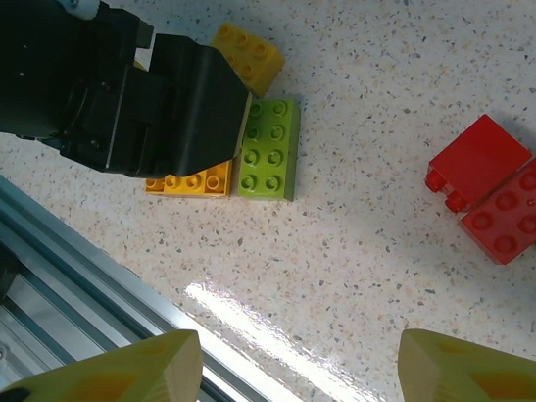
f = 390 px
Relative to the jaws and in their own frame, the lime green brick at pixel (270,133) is 1.6 centimeters left, 0.6 centimeters up and 16.7 centimeters forward.
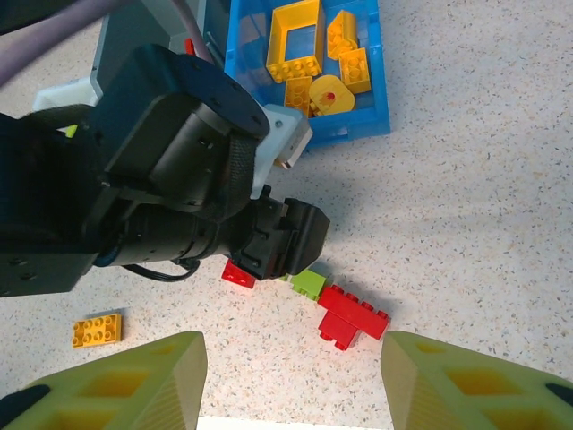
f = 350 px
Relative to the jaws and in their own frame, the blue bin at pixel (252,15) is 4.5 centimeters left, 10.5 centimeters up and 40.0 centimeters forward.
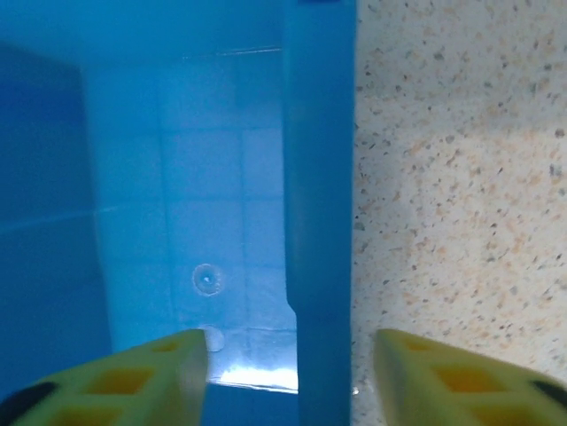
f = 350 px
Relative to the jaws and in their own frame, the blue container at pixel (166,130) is 6.1 centimeters left, 3.4 centimeters up and 10.4 centimeters forward.
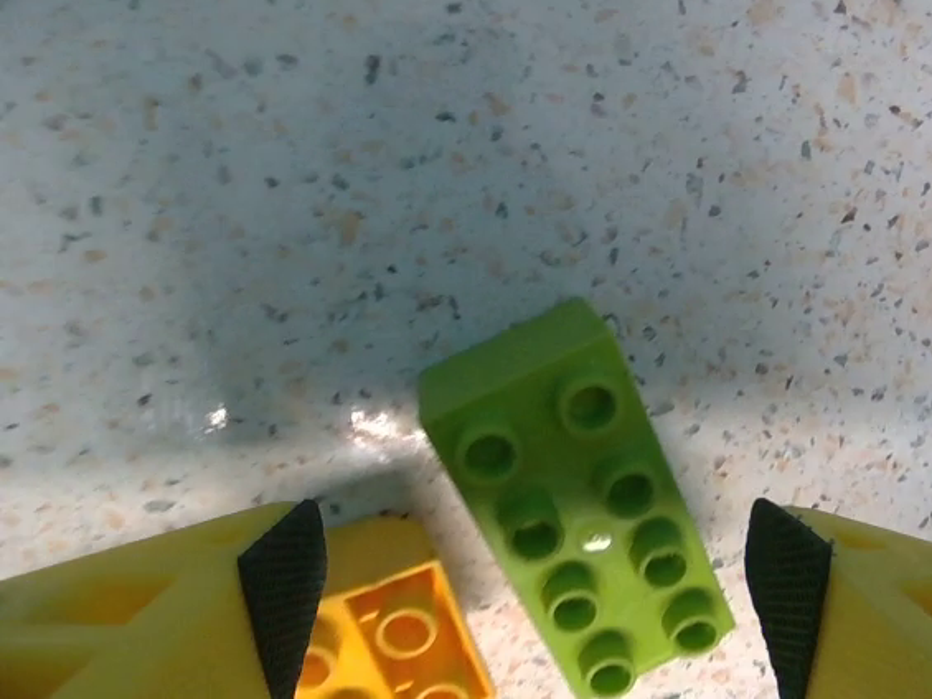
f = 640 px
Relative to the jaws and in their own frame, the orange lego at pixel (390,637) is 2.3 centimeters left, 1.9 centimeters down and 0.3 centimeters back.
